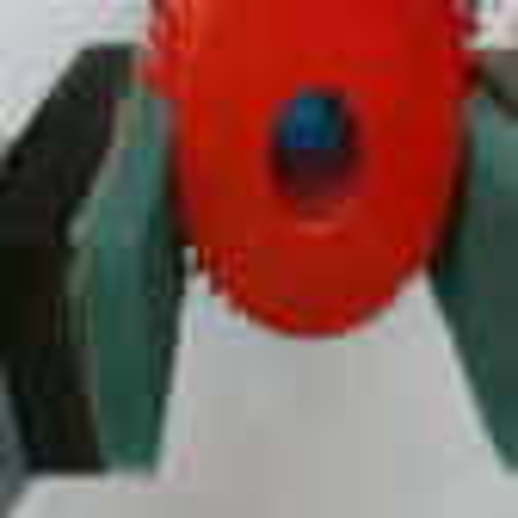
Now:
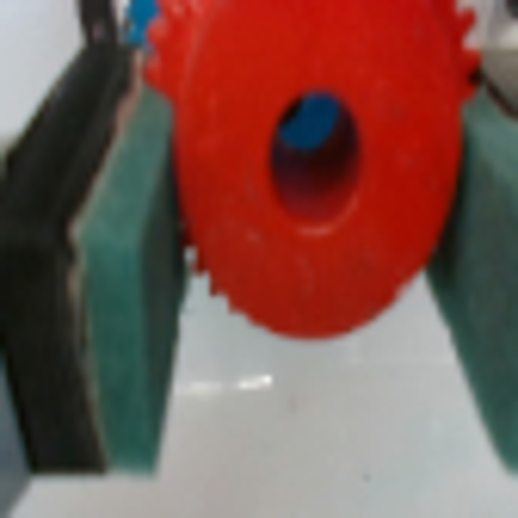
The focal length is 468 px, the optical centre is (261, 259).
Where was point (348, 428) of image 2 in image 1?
[344, 429]
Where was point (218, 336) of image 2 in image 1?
[221, 342]
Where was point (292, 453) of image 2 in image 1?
[292, 452]
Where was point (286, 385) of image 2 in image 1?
[286, 389]
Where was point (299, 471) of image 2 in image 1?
[298, 470]
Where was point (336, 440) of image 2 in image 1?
[333, 441]
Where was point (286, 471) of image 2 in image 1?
[286, 470]
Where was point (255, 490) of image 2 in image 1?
[257, 487]
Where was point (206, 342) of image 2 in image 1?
[209, 348]
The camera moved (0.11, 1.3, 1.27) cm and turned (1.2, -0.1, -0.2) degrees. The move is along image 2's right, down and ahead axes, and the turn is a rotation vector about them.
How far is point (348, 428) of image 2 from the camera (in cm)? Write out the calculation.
In image 1: (344, 429)
Lens distortion: too large to triangulate
Depth ≈ 29.6 cm
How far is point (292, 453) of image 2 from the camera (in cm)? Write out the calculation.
In image 1: (292, 452)
Lens distortion: too large to triangulate
Depth ≈ 29.5 cm
